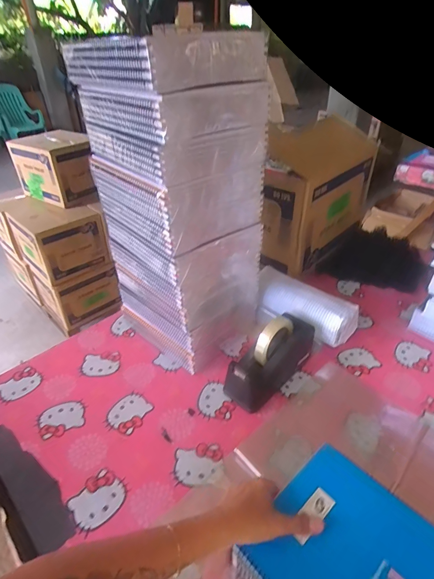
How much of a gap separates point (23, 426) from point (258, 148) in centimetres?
65.9

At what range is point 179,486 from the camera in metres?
0.56

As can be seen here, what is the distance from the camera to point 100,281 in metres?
2.11

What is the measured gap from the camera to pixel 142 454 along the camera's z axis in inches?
23.83

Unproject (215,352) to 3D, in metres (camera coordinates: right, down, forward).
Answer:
(-0.002, 0.142, 0.787)

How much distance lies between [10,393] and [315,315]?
0.67 m

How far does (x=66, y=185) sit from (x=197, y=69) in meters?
1.83

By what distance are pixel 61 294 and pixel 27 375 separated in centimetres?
134.4

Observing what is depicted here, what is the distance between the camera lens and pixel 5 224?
2.17 meters

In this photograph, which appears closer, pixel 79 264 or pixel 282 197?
pixel 282 197

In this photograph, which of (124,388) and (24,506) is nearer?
(24,506)

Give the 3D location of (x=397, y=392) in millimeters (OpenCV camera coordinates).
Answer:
(361, 206, 703)

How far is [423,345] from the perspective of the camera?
0.81 metres

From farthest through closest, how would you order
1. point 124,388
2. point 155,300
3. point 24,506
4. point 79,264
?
point 79,264, point 155,300, point 124,388, point 24,506

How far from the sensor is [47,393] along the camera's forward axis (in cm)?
71.6

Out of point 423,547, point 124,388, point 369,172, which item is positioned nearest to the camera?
point 423,547

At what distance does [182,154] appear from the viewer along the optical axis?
0.50 metres

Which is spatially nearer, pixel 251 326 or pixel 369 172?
pixel 251 326

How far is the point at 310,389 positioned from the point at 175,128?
54.9 cm

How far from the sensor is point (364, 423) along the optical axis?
0.65 m

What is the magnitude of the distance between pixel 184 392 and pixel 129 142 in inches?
20.74

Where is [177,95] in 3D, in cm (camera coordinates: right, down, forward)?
(-5.3, -25.8, 46.6)

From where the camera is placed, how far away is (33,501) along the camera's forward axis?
0.55 metres
